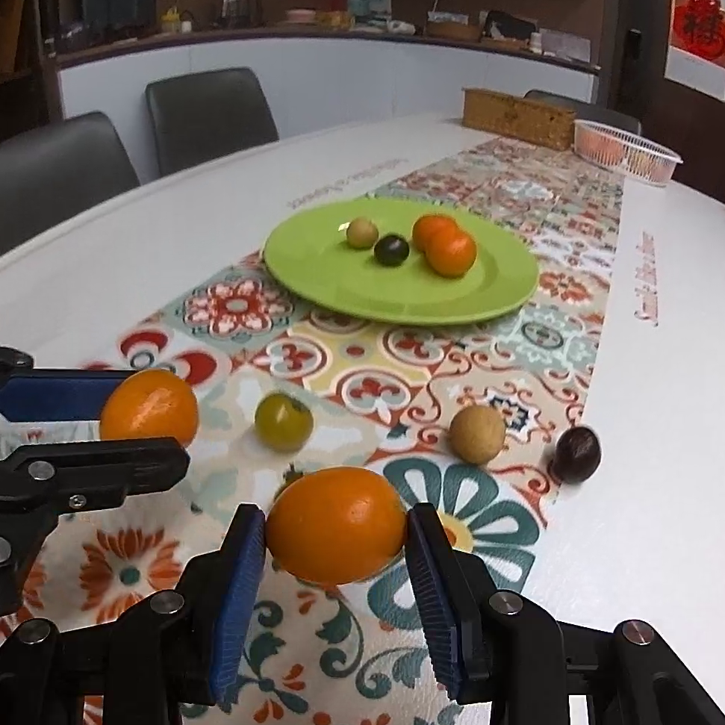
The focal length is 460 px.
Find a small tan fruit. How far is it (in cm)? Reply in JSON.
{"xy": [475, 431], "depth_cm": 21.1}
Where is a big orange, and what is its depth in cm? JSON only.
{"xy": [338, 523], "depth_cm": 11.2}
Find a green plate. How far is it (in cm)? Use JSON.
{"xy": [305, 253], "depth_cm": 36.6}
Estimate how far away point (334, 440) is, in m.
0.235
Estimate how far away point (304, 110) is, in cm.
140.8
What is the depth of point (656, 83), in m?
1.424
